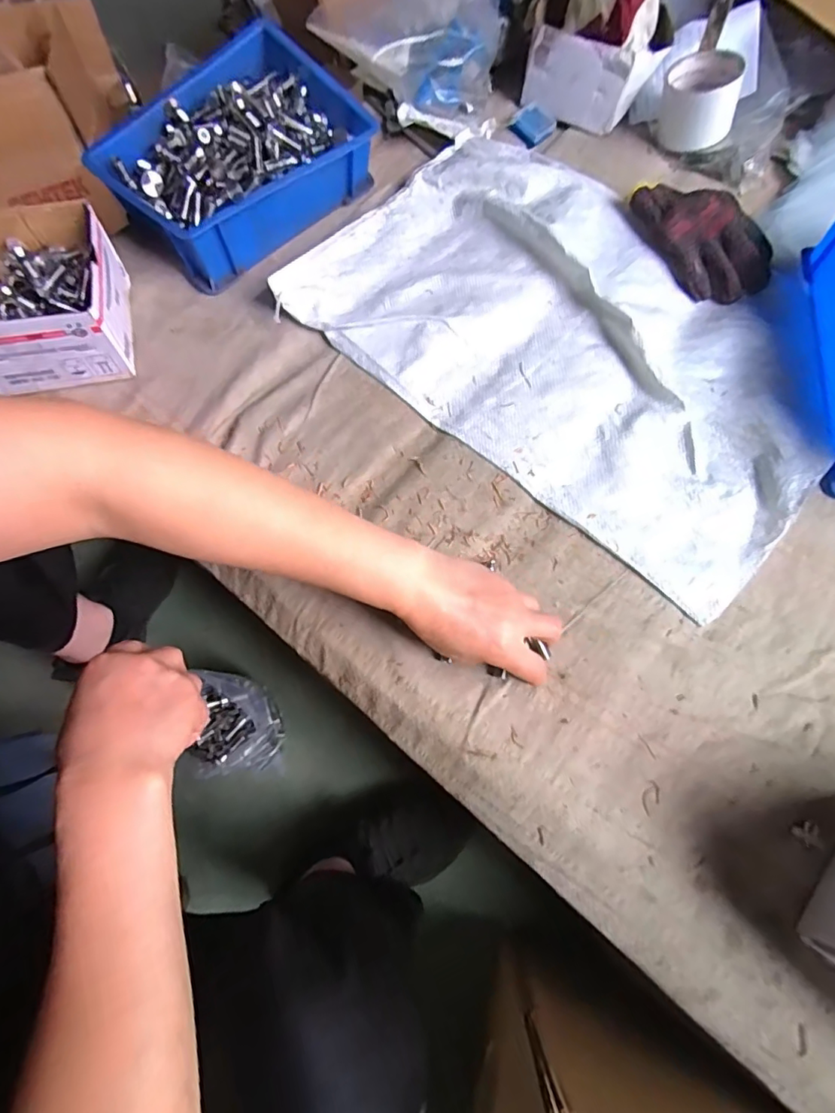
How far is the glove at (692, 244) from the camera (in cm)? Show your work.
Opposite edges: (658, 184), (744, 298)
Actual size: about 15.3 cm
Size in pixels = sqrt((744 - 658)^2 + (298 - 184)^2) = 143 px
Focal length: about 510 px
Depth = focal length * actual size / size in pixels = 510 * 15.3 / 143 = 54.6 cm
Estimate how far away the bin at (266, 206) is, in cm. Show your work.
Opposite edges: (148, 227), (337, 82)
Actual size: about 25.4 cm
Size in pixels = sqrt((337 - 148)^2 + (227 - 82)^2) = 238 px
Depth = focal length * actual size / size in pixels = 510 * 25.4 / 238 = 54.4 cm
